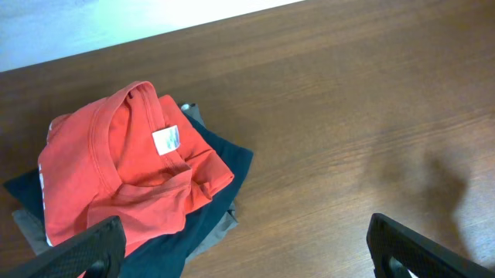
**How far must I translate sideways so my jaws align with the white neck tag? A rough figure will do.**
12 cm to the left to line up with the white neck tag.

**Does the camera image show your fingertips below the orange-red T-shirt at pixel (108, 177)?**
Yes.

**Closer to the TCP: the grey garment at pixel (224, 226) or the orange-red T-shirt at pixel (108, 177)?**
That would be the orange-red T-shirt.

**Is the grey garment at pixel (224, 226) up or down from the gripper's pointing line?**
To aim directly at the grey garment at pixel (224, 226), the end effector must shift, in its own frame, down.

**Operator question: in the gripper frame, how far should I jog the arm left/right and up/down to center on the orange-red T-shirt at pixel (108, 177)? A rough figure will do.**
The alignment correction needed for the orange-red T-shirt at pixel (108, 177) in the end effector's frame is 18 cm to the left and 12 cm down.

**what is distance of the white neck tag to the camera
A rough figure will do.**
36 cm or so.

